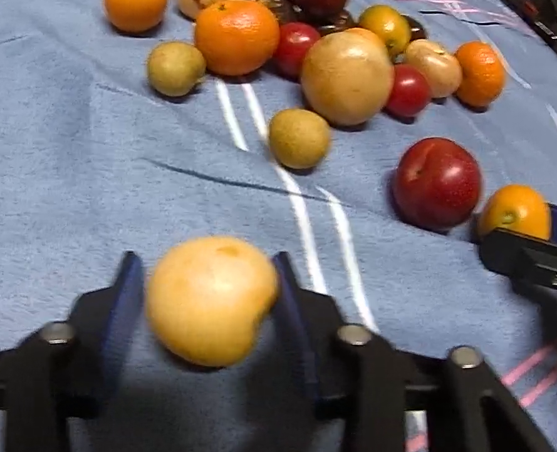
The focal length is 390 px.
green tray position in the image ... Can't see any green tray
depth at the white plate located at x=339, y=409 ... White plate not found
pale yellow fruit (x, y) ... x=210, y=300
